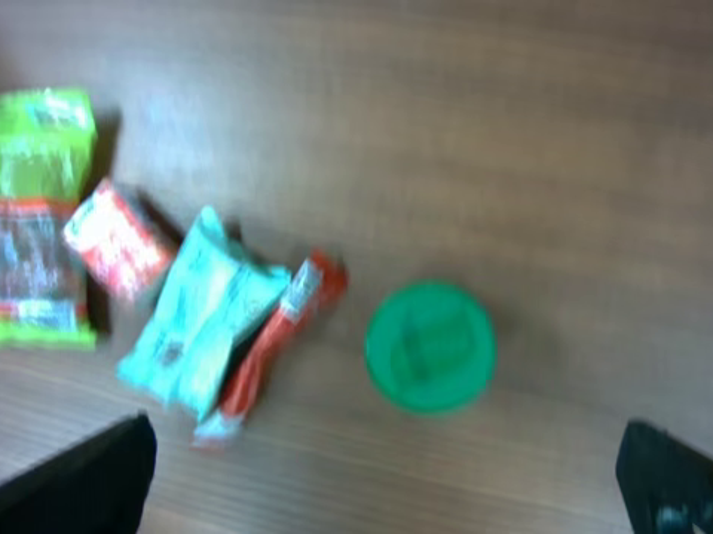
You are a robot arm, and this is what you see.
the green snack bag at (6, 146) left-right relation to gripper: left
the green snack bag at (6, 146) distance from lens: 33.3 centimetres
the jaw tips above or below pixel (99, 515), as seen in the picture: above
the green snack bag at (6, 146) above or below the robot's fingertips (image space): above
